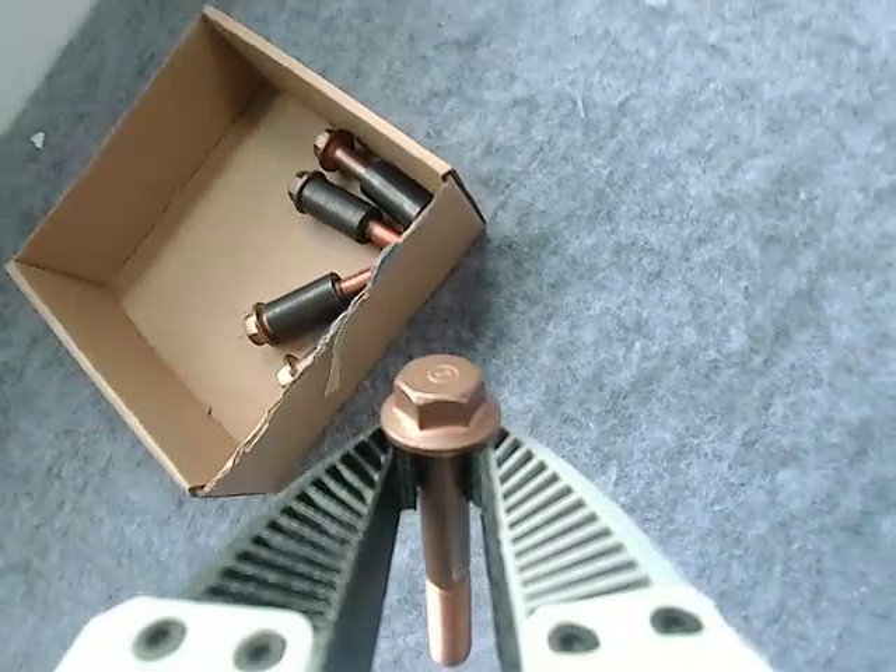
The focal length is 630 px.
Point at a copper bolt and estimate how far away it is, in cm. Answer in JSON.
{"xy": [440, 413], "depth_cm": 11.4}
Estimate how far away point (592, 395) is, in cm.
23.9
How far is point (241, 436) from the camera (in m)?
0.283
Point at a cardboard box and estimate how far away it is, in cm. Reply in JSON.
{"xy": [178, 230], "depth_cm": 32.1}
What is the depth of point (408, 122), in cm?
29.3
